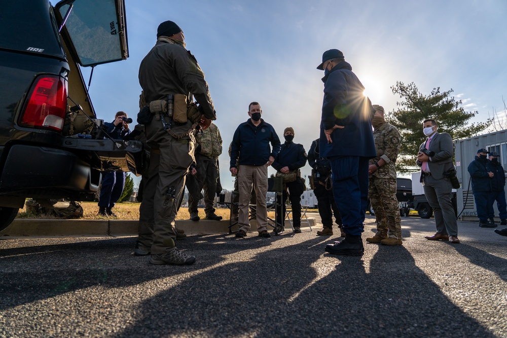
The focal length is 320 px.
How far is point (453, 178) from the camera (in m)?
4.711
